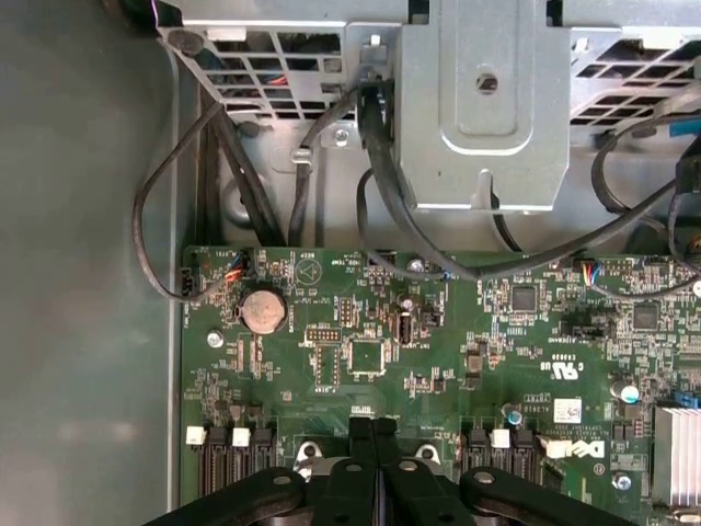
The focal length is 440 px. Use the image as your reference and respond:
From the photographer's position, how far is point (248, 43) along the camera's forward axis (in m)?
0.14

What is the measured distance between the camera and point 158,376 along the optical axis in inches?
7.49

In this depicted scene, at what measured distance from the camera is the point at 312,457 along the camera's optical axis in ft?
0.67

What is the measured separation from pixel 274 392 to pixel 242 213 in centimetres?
9.0

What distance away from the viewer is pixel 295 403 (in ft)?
0.68

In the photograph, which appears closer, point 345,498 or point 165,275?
point 345,498

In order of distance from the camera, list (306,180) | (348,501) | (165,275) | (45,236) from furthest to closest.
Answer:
(306,180) > (165,275) > (45,236) > (348,501)

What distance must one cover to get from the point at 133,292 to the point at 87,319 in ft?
0.10

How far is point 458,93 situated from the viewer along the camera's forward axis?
0.405 feet

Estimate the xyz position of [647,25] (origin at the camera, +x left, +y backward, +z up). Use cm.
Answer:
(-8.8, -12.6, 7.1)

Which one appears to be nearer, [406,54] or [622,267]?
[406,54]

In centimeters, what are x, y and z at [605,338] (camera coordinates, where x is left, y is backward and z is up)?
(-11.5, -19.3, -3.1)

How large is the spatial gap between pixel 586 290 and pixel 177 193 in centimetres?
19.8

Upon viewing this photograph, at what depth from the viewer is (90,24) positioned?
0.14 meters

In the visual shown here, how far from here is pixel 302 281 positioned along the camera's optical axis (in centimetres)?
20.7

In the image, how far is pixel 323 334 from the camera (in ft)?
0.68

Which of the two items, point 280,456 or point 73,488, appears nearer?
point 73,488

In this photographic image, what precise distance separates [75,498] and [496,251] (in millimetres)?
189

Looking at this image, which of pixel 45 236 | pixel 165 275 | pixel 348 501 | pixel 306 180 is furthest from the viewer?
pixel 306 180

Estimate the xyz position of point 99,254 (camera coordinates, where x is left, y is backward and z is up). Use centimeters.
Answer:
(8.4, -14.5, 0.4)

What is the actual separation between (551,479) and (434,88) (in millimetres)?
170

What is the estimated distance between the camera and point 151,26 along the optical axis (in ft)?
0.54
